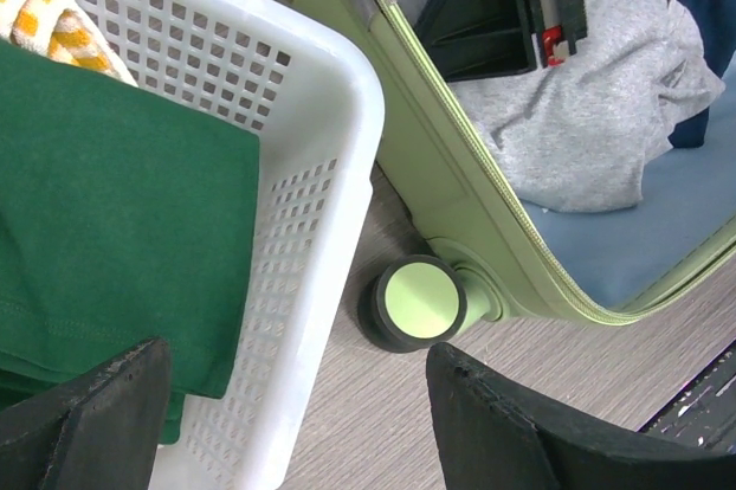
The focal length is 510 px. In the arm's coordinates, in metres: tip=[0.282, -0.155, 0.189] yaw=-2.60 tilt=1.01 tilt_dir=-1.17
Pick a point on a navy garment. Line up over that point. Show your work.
Navy garment: at (721, 26)
Going straight down, the gripper lands at: (254, 349)
Error right in the image ≈ 0.347 m
Error up in the image ≈ 0.238 m
Image right, in the arm's axes = (cos(yaw), sin(yaw)) = (cos(-2.60), sin(-2.60)) = (-0.857, -0.516)
Image up, in the arm's axes = (-sin(yaw), cos(yaw)) = (0.516, -0.857)
Move = error right × image right + error up × image up = 0.347 × (-0.857, -0.516) + 0.238 × (0.516, -0.857) = (-0.175, -0.383) m
New position = tip + move = (0.282, -0.155) + (-0.175, -0.383) = (0.107, -0.538) m
Distance to move = √((-0.175)² + (-0.383)²) = 0.421 m
Already lined up (within 0.02 m)? 0.421 ≥ 0.02, so no
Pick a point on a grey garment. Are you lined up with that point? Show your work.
Grey garment: at (575, 121)
Going straight down, the gripper lands at: (254, 349)
Error right in the image ≈ 0.206 m
Error up in the image ≈ 0.145 m
Image right, in the arm's axes = (cos(yaw), sin(yaw)) = (cos(-2.60), sin(-2.60)) = (-0.857, -0.516)
Image up, in the arm's axes = (-sin(yaw), cos(yaw)) = (0.516, -0.857)
Move = error right × image right + error up × image up = 0.206 × (-0.857, -0.516) + 0.145 × (0.516, -0.857) = (-0.102, -0.231) m
New position = tip + move = (0.282, -0.155) + (-0.102, -0.231) = (0.180, -0.386) m
Distance to move = √((-0.102)² + (-0.231)²) = 0.253 m
Lined up (within 0.02 m)? 0.253 ≥ 0.02, so no
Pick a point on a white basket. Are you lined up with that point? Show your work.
White basket: at (237, 58)
Going straight down, the gripper lands at: (254, 349)
Error right in the image ≈ -0.011 m
Error up in the image ≈ 0.145 m
Image right, in the arm's axes = (cos(yaw), sin(yaw)) = (cos(-2.60), sin(-2.60)) = (-0.857, -0.516)
Image up, in the arm's axes = (-sin(yaw), cos(yaw)) = (0.516, -0.857)
Move = error right × image right + error up × image up = -0.011 × (-0.857, -0.516) + 0.145 × (0.516, -0.857) = (0.084, -0.119) m
New position = tip + move = (0.282, -0.155) + (0.084, -0.119) = (0.366, -0.274) m
Distance to move = √(0.084² + (-0.119)²) = 0.146 m
Lined up (within 0.02 m)? 0.146 ≥ 0.02, so no
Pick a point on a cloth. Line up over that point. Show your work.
Cloth: at (31, 204)
Going straight down, the gripper lands at: (254, 349)
Error right in the image ≈ -0.101 m
Error up in the image ≈ 0.064 m
Image right, in the arm's axes = (cos(yaw), sin(yaw)) = (cos(-2.60), sin(-2.60)) = (-0.857, -0.516)
Image up, in the arm's axes = (-sin(yaw), cos(yaw)) = (0.516, -0.857)
Move = error right × image right + error up × image up = -0.101 × (-0.857, -0.516) + 0.064 × (0.516, -0.857) = (0.120, -0.003) m
New position = tip + move = (0.282, -0.155) + (0.120, -0.003) = (0.402, -0.158) m
Distance to move = √(0.120² + (-0.003)²) = 0.120 m
Already lined up (within 0.02 m)? 0.120 ≥ 0.02, so no
